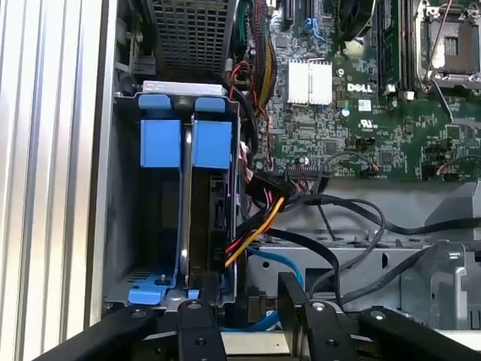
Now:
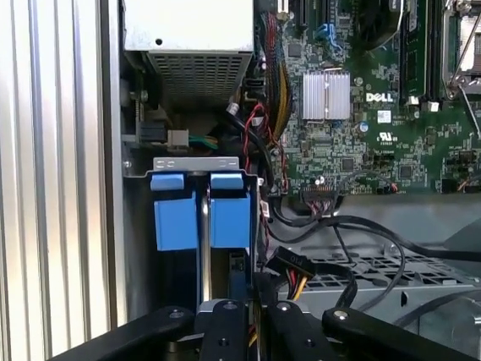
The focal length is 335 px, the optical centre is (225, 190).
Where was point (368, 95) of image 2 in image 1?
[350, 85]
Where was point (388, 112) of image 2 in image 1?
[368, 102]
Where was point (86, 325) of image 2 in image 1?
[64, 302]
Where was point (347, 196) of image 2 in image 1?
[330, 179]
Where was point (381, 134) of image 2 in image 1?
[362, 121]
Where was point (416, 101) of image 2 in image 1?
[393, 89]
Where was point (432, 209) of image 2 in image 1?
[413, 196]
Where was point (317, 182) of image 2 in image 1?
[301, 162]
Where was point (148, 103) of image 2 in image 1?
[142, 48]
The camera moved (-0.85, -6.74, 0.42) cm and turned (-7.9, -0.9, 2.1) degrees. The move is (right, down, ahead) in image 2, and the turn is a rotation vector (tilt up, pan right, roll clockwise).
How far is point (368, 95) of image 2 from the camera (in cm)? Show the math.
In image 1: (350, 85)
Lens distortion: small
Without the rotation = (350, 85) rotated by (7.9, 0.9, -2.1) degrees = (358, 26)
Disparity in y = 26 - 95 = -69 px
Pixels from centre = 26 - 190 = -164 px
Depth = (focal length * move down - pixels from centre * move ahead) / disparity = (335 * (-6.74) - (-164) * 0.42) / (-69) = (-2257.9 - (-68.88)) / (-69) = -2189.02 / (-69) = 31.7 cm
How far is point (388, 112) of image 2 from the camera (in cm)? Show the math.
In image 1: (368, 102)
Lens distortion: small
Without the rotation = (368, 102) rotated by (7.9, 0.9, -2.1) degrees = (377, 44)
Disparity in y = 44 - 112 = -68 px
Pixels from centre = 44 - 190 = -146 px
Depth = (focal length * move down - pixels from centre * move ahead) / disparity = (335 * (-6.74) - (-146) * 0.42) / (-68) = (-2257.9 - (-61.32)) / (-68) = -2196.58 / (-68) = 32.3 cm
